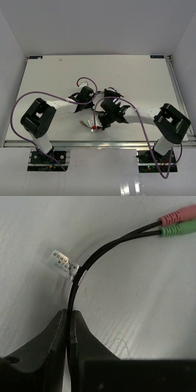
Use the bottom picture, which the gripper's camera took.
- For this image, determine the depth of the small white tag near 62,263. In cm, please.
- The depth of the small white tag near 62,263 is 14.8cm.
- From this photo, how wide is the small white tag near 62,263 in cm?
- The small white tag near 62,263 has a width of 1.1cm.
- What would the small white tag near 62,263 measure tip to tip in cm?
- A ruler laid along the small white tag near 62,263 would read about 1.9cm.
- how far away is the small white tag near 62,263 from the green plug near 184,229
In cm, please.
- The segment joining the green plug near 184,229 and the small white tag near 62,263 has a length of 8.4cm.
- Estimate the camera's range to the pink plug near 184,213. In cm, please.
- Relative to the camera, the pink plug near 184,213 sits at a depth of 15.8cm.
